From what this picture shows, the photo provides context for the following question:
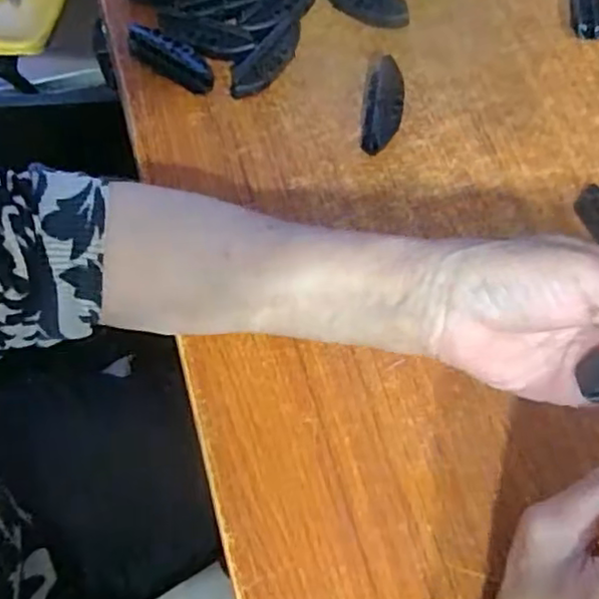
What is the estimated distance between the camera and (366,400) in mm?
363

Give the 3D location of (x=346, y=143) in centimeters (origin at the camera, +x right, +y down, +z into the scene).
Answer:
(3.1, -10.2, 43.0)

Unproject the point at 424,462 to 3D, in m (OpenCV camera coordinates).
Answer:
(0.066, 0.086, 0.351)

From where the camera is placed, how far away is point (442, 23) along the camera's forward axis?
0.47 m

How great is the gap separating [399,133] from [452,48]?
0.09 meters

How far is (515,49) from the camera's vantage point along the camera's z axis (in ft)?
1.52

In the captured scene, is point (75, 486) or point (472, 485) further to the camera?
point (75, 486)

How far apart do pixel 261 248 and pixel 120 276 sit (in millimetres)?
74

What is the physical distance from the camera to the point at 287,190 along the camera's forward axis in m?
0.42

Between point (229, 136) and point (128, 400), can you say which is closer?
point (229, 136)

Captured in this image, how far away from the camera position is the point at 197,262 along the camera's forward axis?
0.34 m

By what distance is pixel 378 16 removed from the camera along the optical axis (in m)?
0.46

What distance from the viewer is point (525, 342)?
1.013ft

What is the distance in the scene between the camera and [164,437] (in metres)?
0.49

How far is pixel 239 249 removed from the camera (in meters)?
0.33

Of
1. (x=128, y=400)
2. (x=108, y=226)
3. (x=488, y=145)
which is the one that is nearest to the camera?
(x=108, y=226)

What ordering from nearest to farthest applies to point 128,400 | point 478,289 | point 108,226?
1. point 478,289
2. point 108,226
3. point 128,400

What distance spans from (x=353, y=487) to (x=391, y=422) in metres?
0.04

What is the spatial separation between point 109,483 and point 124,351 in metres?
0.10

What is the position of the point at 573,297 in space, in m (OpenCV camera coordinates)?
(0.119, -0.001, 0.283)

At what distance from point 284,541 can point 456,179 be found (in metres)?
0.24

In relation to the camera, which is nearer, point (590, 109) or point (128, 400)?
point (590, 109)

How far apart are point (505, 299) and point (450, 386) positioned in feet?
0.30
